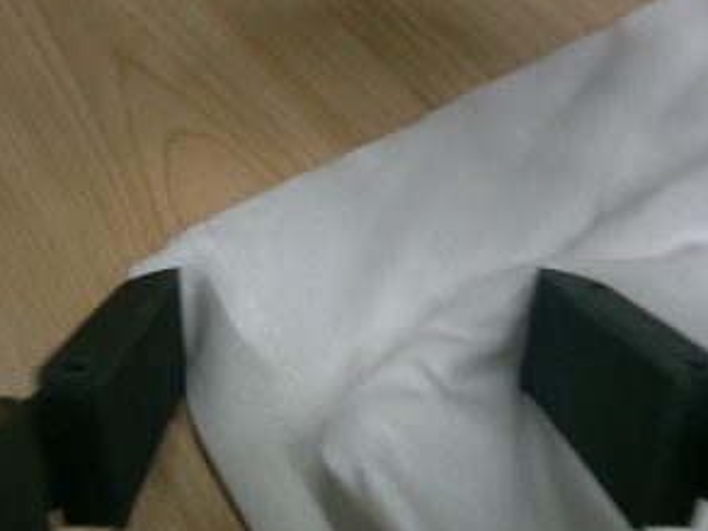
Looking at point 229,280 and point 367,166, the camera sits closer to point 229,280.
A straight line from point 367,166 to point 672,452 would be 8.3 cm long.
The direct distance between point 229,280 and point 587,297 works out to 5.9 cm.
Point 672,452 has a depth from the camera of 6.7 cm.
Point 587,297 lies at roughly 8.3 cm from the camera.
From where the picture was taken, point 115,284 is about 10.9 cm away.
